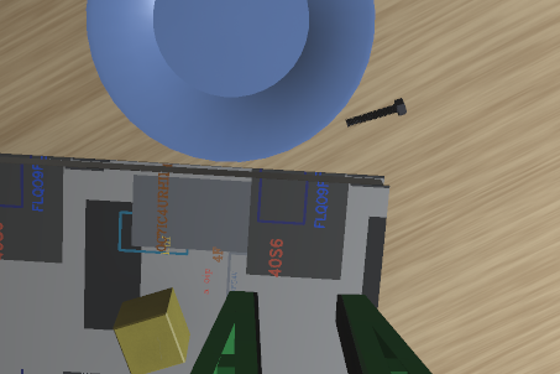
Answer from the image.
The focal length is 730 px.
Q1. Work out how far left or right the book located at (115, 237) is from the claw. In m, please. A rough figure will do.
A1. For the book located at (115, 237): 0.07 m to the left.

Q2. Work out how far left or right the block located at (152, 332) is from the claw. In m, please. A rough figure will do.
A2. For the block located at (152, 332): 0.05 m to the left.

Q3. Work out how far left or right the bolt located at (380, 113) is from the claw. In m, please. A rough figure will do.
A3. For the bolt located at (380, 113): 0.06 m to the right.

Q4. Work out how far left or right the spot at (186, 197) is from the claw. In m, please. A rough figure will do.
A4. For the spot at (186, 197): 0.04 m to the left.

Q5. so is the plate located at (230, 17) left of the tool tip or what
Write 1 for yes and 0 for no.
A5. 1

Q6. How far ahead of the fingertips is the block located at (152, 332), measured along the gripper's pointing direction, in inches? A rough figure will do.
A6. Roughly 9 in.

